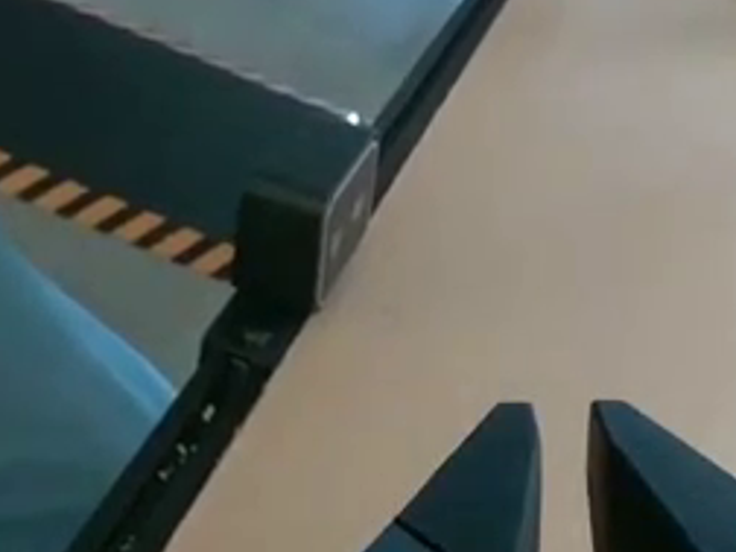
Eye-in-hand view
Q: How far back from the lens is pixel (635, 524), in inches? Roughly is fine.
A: 3 inches
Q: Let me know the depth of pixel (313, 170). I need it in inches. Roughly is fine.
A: 11 inches
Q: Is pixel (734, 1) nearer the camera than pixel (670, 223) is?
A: no
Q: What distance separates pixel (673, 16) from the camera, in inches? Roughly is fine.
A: 21 inches
